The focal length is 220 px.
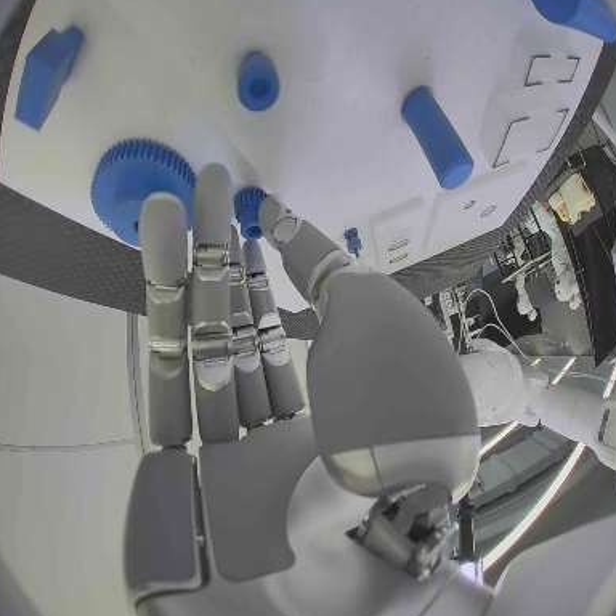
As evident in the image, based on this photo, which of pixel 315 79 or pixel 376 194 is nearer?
pixel 315 79

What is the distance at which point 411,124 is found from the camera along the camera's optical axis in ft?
0.258

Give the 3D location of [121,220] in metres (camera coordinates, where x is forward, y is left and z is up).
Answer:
(0.081, 0.095, 0.034)

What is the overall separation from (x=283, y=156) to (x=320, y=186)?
0.036 metres

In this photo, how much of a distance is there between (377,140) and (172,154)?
110 millimetres

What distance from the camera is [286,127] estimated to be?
0.090m

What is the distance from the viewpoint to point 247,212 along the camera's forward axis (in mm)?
116

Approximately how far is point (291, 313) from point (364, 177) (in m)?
0.265

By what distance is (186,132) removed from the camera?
0.078 meters

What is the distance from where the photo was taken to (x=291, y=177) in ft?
0.398

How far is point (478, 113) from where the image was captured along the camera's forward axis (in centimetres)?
8.2

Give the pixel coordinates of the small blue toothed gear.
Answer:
(141, 183)

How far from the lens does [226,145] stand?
0.091 m

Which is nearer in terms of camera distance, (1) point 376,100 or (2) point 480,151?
(1) point 376,100

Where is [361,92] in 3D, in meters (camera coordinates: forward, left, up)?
(0.075, -0.024, 0.077)

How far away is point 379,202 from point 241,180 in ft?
0.365

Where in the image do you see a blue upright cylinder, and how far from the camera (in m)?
(440, 135), 0.066 m

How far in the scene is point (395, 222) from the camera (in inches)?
7.16

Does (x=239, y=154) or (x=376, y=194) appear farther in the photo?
(x=376, y=194)

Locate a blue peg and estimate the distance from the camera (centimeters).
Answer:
(260, 81), 5.2 centimeters
